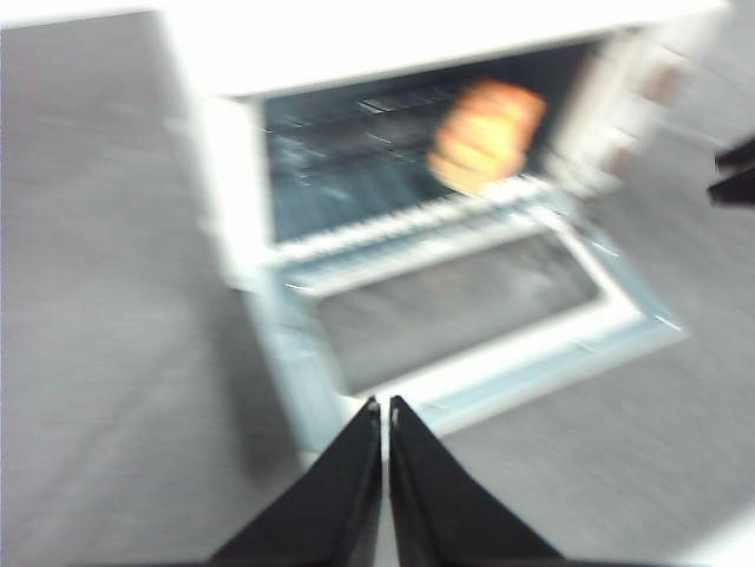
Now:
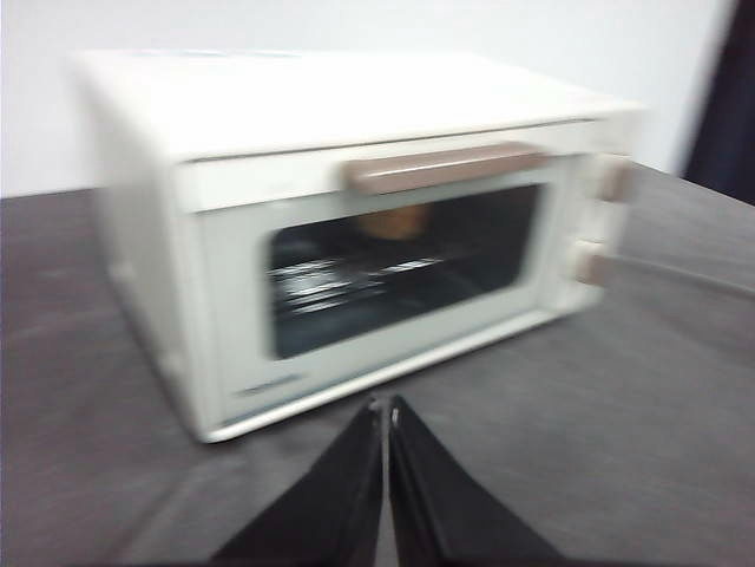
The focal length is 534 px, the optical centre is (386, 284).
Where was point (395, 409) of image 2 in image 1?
on the gripper
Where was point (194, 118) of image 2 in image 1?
[219, 35]
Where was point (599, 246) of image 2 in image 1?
[632, 140]
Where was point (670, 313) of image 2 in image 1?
[702, 201]
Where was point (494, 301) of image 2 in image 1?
[510, 190]
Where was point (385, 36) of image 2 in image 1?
out of view
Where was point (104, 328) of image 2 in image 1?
[164, 171]
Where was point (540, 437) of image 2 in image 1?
[524, 315]
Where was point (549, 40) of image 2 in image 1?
out of view
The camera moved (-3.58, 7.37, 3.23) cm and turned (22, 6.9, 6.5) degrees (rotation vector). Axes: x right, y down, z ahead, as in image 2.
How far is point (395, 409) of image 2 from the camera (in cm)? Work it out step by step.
Same point in image 1: it moves with the camera, so can't triangulate
Depth by eye ≈ 11.0 cm
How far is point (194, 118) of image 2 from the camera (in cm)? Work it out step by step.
Same point in image 1: (219, 35)
Lens distortion: small
Without the rotation = (219, 35) rotated by (-22, -6.9, -6.5) degrees = (148, 273)
Disparity in y = 273 − 118 = 155 px
Pixels from centre = 273 − 284 = -11 px
Depth = (focal length × move down − pixels from centre × move ahead) ÷ disparity = (534 × 7.37 − (-11) × 3.23) ÷ 155 = (3935.58 − (-35.53)) ÷ 155 = 3971.11 ÷ 155 = 25.6 cm
